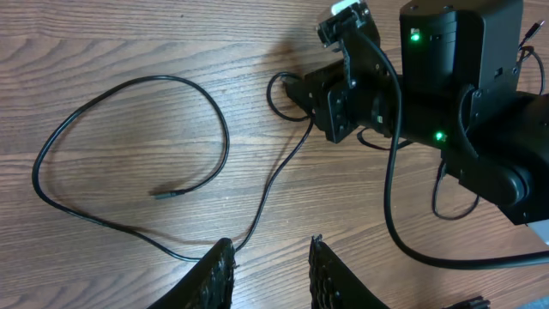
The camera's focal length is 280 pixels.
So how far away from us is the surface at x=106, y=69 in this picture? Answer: 319 mm
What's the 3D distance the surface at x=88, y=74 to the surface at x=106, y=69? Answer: 19 mm
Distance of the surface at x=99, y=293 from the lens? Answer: 343 mm
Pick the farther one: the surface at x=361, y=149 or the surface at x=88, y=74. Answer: the surface at x=361, y=149
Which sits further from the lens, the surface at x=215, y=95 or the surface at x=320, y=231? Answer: the surface at x=320, y=231
